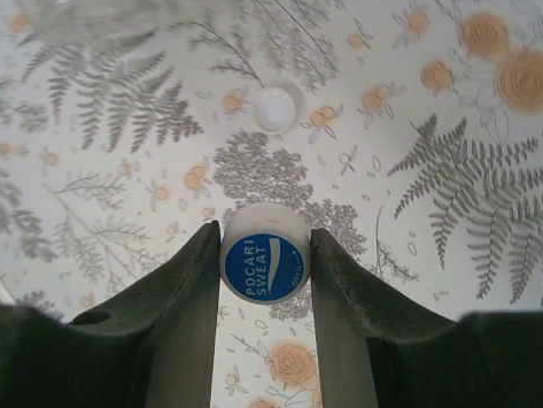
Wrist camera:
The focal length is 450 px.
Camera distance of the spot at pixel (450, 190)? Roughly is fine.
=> 29 cm
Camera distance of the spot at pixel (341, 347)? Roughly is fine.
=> 9 cm
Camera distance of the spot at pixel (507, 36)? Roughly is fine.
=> 28 cm
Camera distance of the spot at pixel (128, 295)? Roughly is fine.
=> 9 cm
